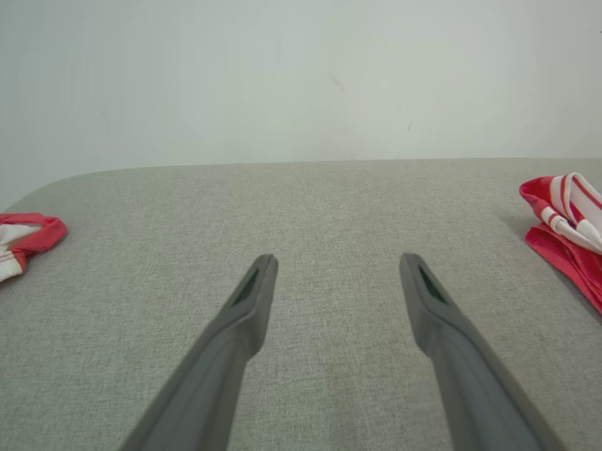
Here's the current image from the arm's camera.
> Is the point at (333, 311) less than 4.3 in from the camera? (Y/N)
N
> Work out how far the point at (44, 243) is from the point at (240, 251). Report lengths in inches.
6.7 in
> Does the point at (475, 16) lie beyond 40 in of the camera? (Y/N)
N
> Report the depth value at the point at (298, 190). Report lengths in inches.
13.8 in
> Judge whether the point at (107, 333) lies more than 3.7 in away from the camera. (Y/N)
Y
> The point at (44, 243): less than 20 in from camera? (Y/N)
Y
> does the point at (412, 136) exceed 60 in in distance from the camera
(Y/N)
N
